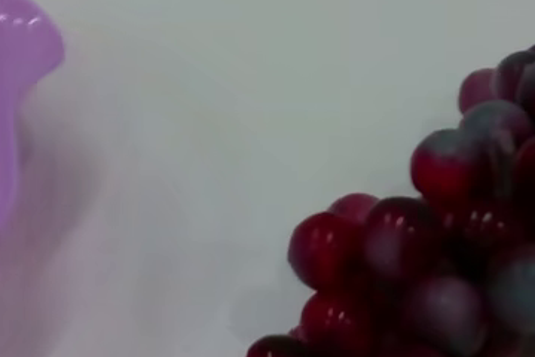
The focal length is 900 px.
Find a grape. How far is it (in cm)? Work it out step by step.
Position in the image: (455, 290)
Edge pixels: (431, 341), (468, 283)
Apparent size = √((468 − 431)² + (341 − 283)²) = 69 px
True size ≈ 1.5 cm
Distance = focal length × true size / apparent size = 900 × 1.5 / 69 = 19.6 cm
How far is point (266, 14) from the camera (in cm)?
35.6
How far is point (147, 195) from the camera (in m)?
0.282
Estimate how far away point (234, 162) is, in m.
0.290
